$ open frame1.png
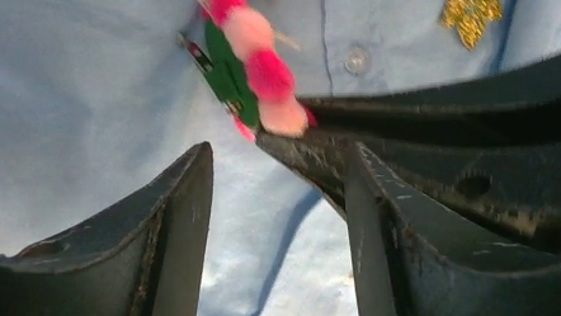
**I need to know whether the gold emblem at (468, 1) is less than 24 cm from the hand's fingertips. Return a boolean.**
True

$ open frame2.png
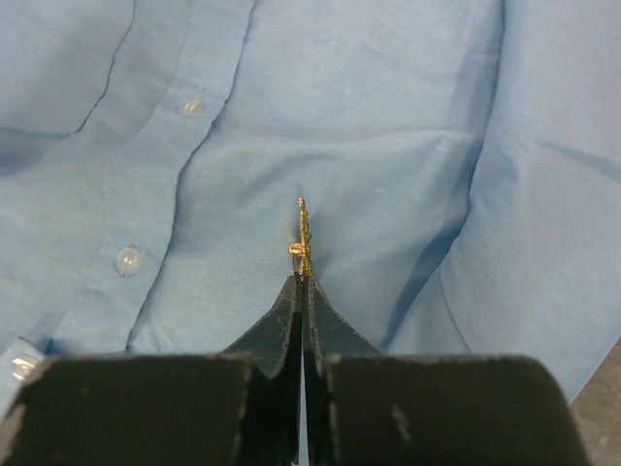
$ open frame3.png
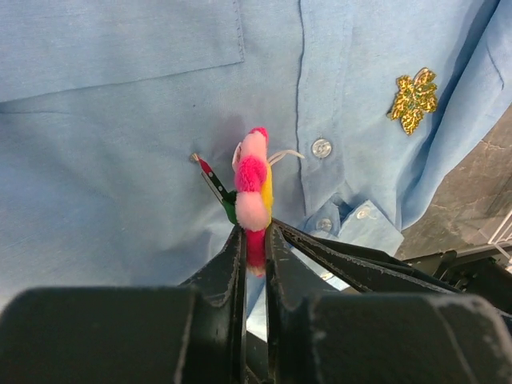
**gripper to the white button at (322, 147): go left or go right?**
Right.

